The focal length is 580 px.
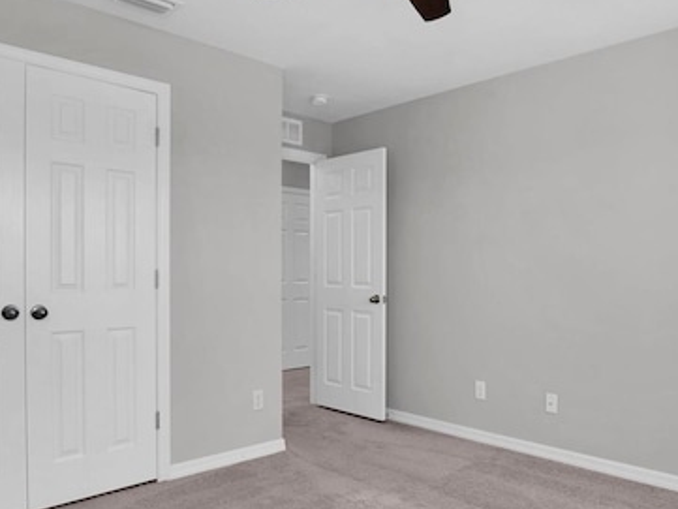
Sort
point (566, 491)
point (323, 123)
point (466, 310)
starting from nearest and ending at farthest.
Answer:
1. point (566, 491)
2. point (466, 310)
3. point (323, 123)

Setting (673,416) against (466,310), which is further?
(466,310)

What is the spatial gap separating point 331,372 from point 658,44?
3.31m

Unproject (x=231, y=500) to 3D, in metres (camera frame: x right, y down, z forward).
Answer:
(-0.54, 1.26, 2.97)

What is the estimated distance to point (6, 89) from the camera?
9.37ft

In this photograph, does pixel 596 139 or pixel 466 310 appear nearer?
pixel 596 139

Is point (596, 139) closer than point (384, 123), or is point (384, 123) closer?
point (596, 139)

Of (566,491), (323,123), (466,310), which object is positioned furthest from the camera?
(323,123)

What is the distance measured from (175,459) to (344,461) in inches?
39.0

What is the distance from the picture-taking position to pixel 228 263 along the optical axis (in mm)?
3603

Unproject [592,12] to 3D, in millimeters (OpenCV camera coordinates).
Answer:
(1289, -1224, 2920)

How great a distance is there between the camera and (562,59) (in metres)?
3.56

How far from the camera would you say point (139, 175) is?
325 centimetres

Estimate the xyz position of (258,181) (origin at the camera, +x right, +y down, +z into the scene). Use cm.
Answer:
(-50, -46, 376)

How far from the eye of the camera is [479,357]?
400 centimetres

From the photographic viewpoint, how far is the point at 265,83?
380 centimetres

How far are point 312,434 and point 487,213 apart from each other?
2.00 metres

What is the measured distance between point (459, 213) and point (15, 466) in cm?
304

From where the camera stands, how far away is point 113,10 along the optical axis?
3.13 metres

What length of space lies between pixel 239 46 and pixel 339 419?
109 inches

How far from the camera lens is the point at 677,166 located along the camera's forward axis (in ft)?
10.00

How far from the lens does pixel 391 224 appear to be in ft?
15.3

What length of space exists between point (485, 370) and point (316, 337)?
63.3 inches
